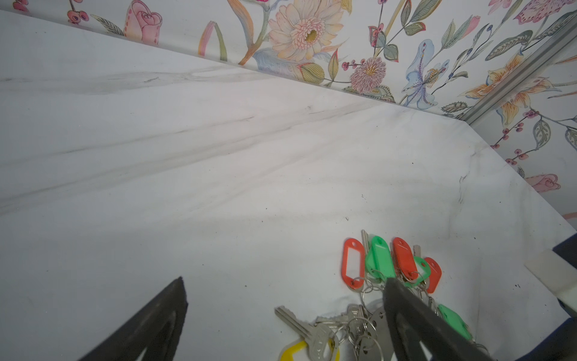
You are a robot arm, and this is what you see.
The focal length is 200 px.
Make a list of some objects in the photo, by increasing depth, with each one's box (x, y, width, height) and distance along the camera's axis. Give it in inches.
silver metal key: [275, 306, 63, 55]; 6.3 in
silver metal key: [314, 304, 51, 25]; 7.1 in
red key tag: [341, 238, 24, 51]; 8.2 in
green key tag: [365, 236, 31, 43]; 8.3 in
red key tag: [424, 257, 18, 37]; 9.0 in
green key tag: [405, 256, 27, 32]; 9.0 in
red key tag: [393, 237, 26, 44]; 9.0 in

